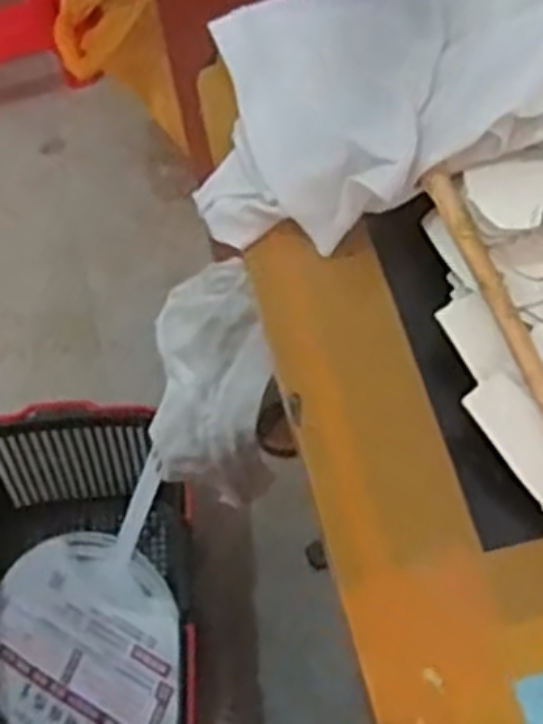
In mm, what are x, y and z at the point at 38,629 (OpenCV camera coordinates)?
(-231, 264, 1044)

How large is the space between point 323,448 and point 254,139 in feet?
0.473

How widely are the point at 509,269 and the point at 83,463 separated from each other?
0.761 metres

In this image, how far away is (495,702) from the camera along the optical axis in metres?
0.329

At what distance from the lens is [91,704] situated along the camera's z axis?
102.8 cm

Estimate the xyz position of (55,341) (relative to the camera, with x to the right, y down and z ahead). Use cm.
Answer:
(-27.1, -2.7, 128.1)

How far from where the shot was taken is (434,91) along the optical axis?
0.401 metres

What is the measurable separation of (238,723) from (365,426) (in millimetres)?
759

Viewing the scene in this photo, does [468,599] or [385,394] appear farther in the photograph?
[385,394]

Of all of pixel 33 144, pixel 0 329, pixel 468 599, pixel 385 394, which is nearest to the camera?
pixel 468 599

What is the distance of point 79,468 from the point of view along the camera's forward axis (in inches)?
42.42

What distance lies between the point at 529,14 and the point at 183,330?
31.5 cm

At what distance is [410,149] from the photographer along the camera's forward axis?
1.304 feet

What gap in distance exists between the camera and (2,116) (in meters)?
1.482

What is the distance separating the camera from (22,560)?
42.83 inches

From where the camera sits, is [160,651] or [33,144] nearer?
[160,651]

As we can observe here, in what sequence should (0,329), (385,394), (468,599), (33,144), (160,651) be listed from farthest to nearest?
(33,144) > (0,329) > (160,651) > (385,394) > (468,599)

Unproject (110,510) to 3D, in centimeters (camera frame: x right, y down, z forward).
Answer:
(-17.2, 15.8, 110.7)

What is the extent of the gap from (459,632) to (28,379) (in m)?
0.995

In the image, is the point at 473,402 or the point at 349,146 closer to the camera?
the point at 473,402

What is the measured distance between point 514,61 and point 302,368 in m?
0.148

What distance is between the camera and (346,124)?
41.4 cm

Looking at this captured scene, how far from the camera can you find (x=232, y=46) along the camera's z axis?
466 mm
